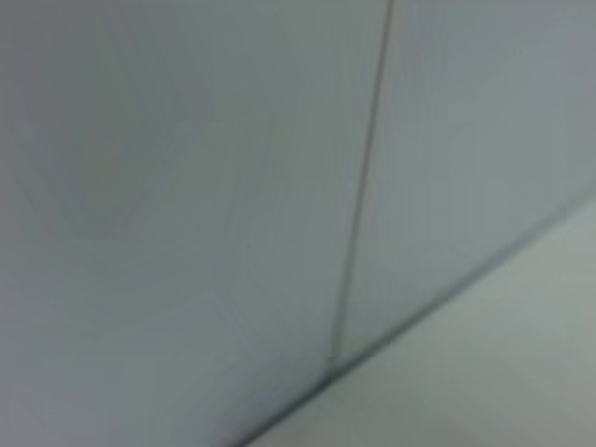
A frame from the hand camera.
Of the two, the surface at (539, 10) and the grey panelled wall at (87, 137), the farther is the surface at (539, 10).
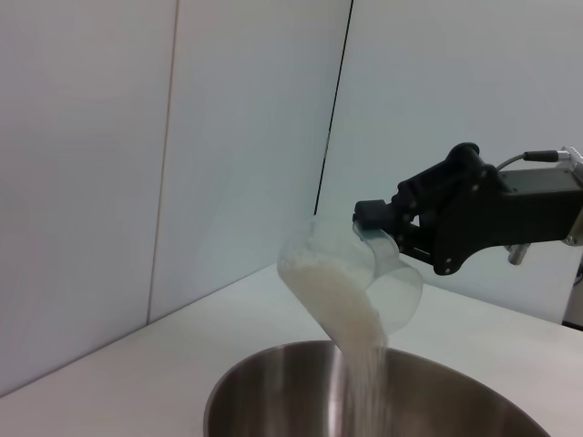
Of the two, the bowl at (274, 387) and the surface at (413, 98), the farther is the surface at (413, 98).
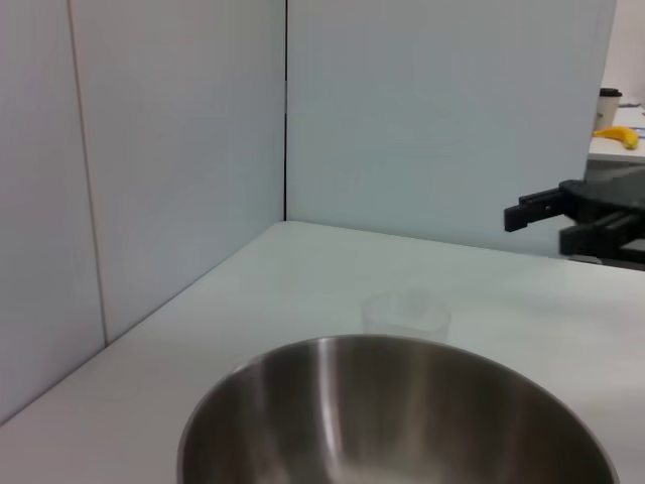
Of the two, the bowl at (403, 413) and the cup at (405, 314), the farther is the cup.
